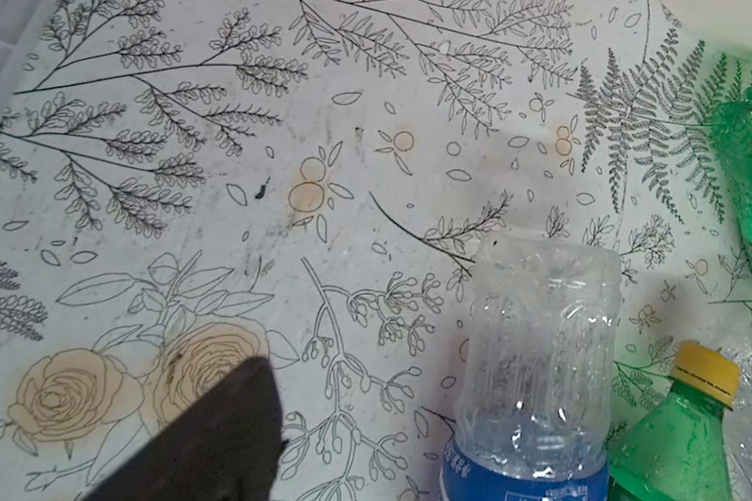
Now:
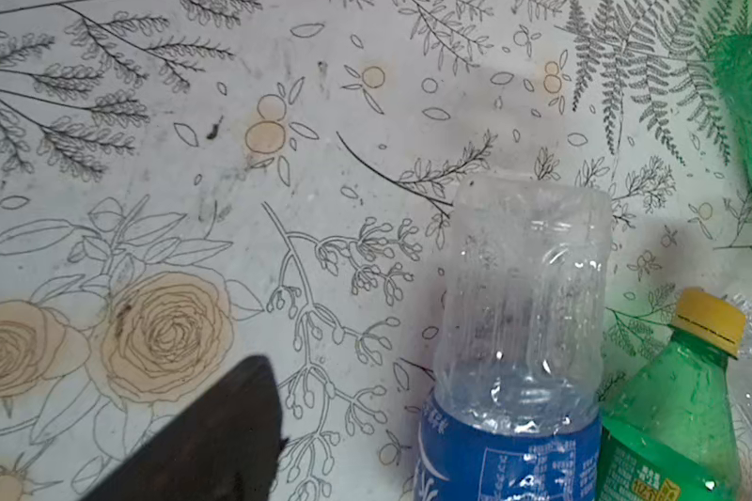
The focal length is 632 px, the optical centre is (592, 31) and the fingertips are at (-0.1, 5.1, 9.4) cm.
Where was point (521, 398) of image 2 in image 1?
[539, 444]
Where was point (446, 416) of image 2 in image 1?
[469, 462]
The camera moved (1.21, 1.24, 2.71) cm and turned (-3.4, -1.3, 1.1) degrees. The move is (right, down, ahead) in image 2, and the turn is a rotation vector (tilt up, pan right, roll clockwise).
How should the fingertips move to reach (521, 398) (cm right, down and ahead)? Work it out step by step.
Same point in image 1: (539, 444)
Lens distortion: small
Corrected for the turn = (539, 444) rotated by (3.4, 1.3, -1.1) degrees = (562, 393)
Parallax in x = 562 - 521 = 41 px
Pixels from centre = 562 - 592 = -30 px
Depth = (focal length × move right - pixels from centre × move ahead) / parallax = (632 × 1.21 - (-30) × 2.71) / 41 = (764.72 - (-81.3)) / 41 = 846.02 / 41 = 20.6 cm
Right of the camera ≈ -2.3 cm
Down from the camera ≈ 11.1 cm
From the fingertips = (right, down, depth) - fingertips = (-2.3, 11.1, 20.6) - (-0.1, 5.1, 9.4) = (-2.2, 6.0, 11.2) cm
If I closed now, would that point be between the fingertips? no
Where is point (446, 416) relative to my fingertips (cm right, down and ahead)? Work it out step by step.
Same point in image 1: (469, 462)
Lens distortion: small
Corrected for the turn = (469, 462) rotated by (3.4, 1.3, -1.1) degrees = (496, 410)
Parallax in x = 496 - 446 = 50 px
Pixels from centre = 496 - 592 = -96 px
Depth = (focal length × move right - pixels from centre × move ahead) / parallax = (632 × 1.21 - (-96) × 2.71) / 50 = (764.72 - (-260.16)) / 50 = 1024.88 / 50 = 20.5 cm
Right of the camera ≈ -4.7 cm
Down from the camera ≈ 11.7 cm
From the fingertips = (right, down, depth) - fingertips = (-4.7, 11.7, 20.5) - (-0.1, 5.1, 9.4) = (-4.6, 6.6, 11.1) cm
If I closed now, would that point be between the fingertips? no
